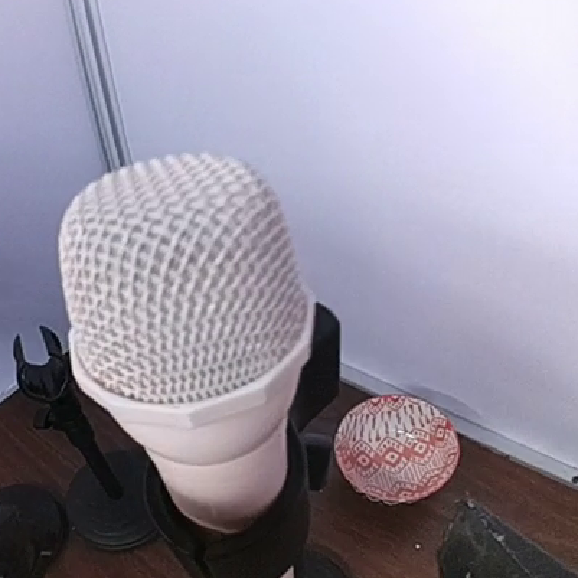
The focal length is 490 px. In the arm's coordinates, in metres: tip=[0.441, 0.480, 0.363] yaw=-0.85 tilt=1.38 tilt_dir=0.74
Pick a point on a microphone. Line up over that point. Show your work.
Microphone: at (189, 303)
Where the gripper would land: below the picture
Gap right in the picture ≈ -0.002 m
Gap up in the picture ≈ 0.016 m
Picture right, in the arm's axes = (cos(yaw), sin(yaw)) = (cos(-0.85), sin(-0.85)) = (0.660, -0.751)
Picture up, in the arm's axes = (-sin(yaw), cos(yaw)) = (0.751, 0.660)
Move = gap right × picture right + gap up × picture up = -0.002 × (0.660, -0.751) + 0.016 × (0.751, 0.660) = (0.011, 0.012) m
Goal = tip + move = (0.441, 0.480) + (0.011, 0.012) = (0.452, 0.492) m
Distance to move = √(0.011² + 0.012²) = 0.016 m
Lined up before moving (within 0.02 m)? 0.016 < 0.02, so yes
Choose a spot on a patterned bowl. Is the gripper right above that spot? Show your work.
Patterned bowl: at (398, 450)
Where the gripper would land: below the picture
Gap right in the picture ≈ 0.133 m
Gap up in the picture ≈ 0.228 m
Picture right, in the arm's axes = (cos(yaw), sin(yaw)) = (cos(-0.85), sin(-0.85)) = (0.660, -0.751)
Picture up, in the arm's axes = (-sin(yaw), cos(yaw)) = (0.751, 0.660)
Move = gap right × picture right + gap up × picture up = 0.133 × (0.660, -0.751) + 0.228 × (0.751, 0.660) = (0.259, 0.051) m
Goal = tip + move = (0.441, 0.480) + (0.259, 0.051) = (0.700, 0.531) m
Distance to move = √(0.259² + 0.051²) = 0.264 m
Lined up (within 0.02 m)? 0.264 ≥ 0.02, so no
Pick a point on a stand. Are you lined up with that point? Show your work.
Stand: at (107, 508)
Where the gripper would land: below the picture
Gap right in the picture ≈ -0.156 m
Gap up in the picture ≈ 0.183 m
Picture right, in the arm's axes = (cos(yaw), sin(yaw)) = (cos(-0.85), sin(-0.85)) = (0.660, -0.751)
Picture up, in the arm's axes = (-sin(yaw), cos(yaw)) = (0.751, 0.660)
Move = gap right × picture right + gap up × picture up = -0.156 × (0.660, -0.751) + 0.183 × (0.751, 0.660) = (0.034, 0.238) m
Goal = tip + move = (0.441, 0.480) + (0.034, 0.238) = (0.475, 0.718) m
Distance to move = √(0.034² + 0.238²) = 0.240 m
Lined up (within 0.02 m)? 0.240 ≥ 0.02, so no
